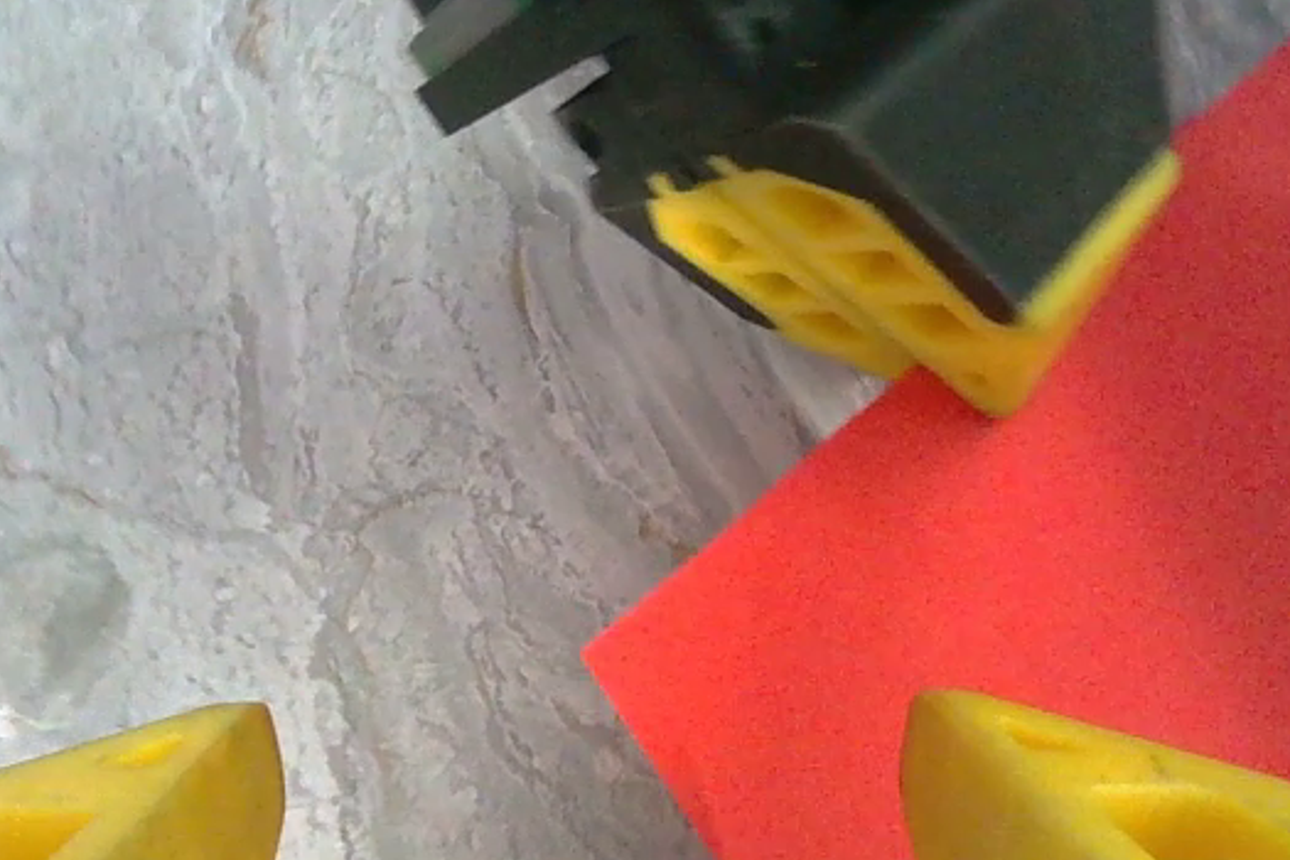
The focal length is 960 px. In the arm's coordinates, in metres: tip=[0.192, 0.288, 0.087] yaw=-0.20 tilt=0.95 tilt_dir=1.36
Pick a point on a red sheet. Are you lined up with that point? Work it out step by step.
Red sheet: pixel (1072, 603)
Spot straight below the gripper: (591, 811)
Error right in the picture ≈ 0.071 m
Error up in the picture ≈ 0.024 m
Picture right, in the arm's axes = (cos(yaw), sin(yaw)) = (cos(-0.20), sin(-0.20)) = (0.980, -0.199)
Picture up, in the arm's axes = (-sin(yaw), cos(yaw)) = (0.199, 0.980)
Move = error right × picture right + error up × picture up = 0.071 × (0.980, -0.199) + 0.024 × (0.199, 0.980) = (0.074, 0.009) m
Goal = tip + move = (0.192, 0.288) + (0.074, 0.009) = (0.266, 0.297) m
Length of the move = √(0.074² + 0.009²) = 0.075 m
Lined up (within 0.02 m)? 0.075 ≥ 0.02, so no
